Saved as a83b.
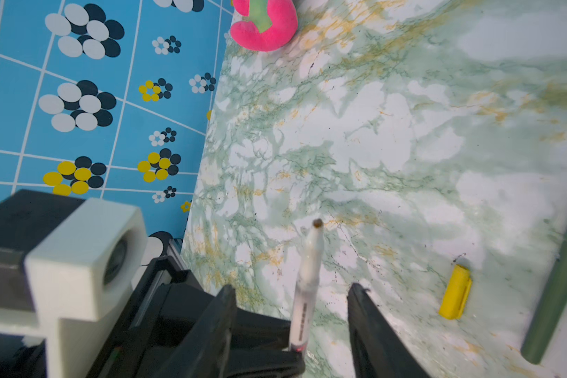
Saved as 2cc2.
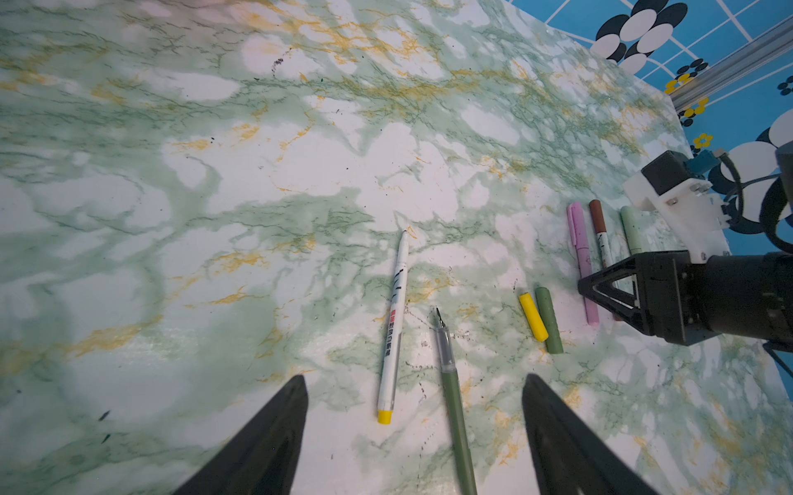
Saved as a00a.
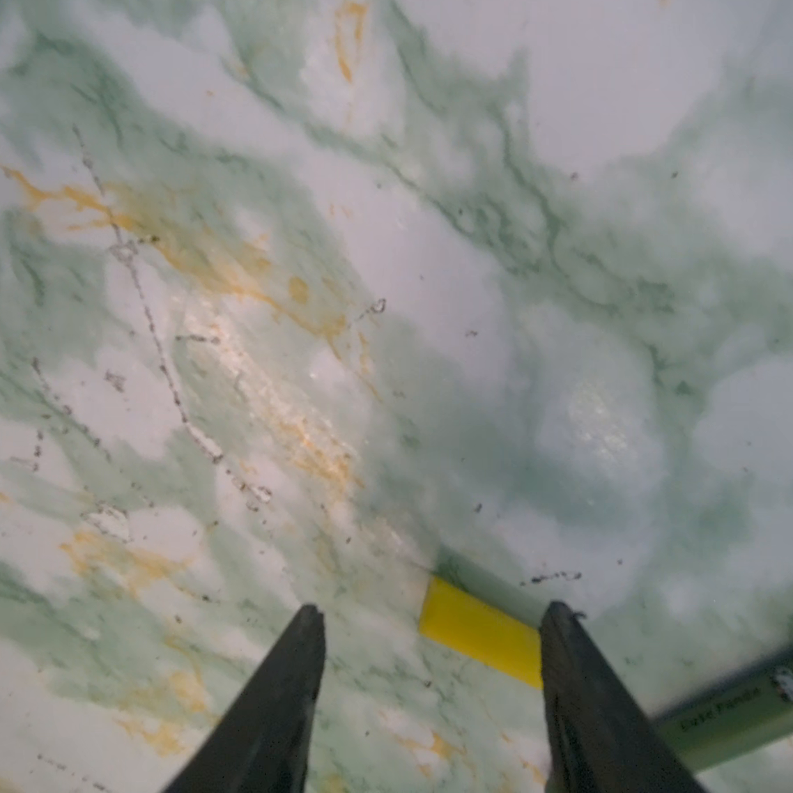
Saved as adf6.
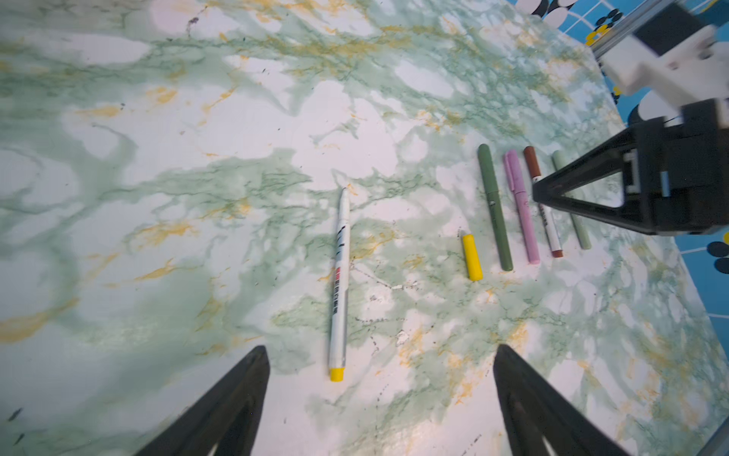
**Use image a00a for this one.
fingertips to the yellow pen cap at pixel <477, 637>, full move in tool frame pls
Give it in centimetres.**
Right 1.2 cm, down 2.0 cm and forward 1.2 cm

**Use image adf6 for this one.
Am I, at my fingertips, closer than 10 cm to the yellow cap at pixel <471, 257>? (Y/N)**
N

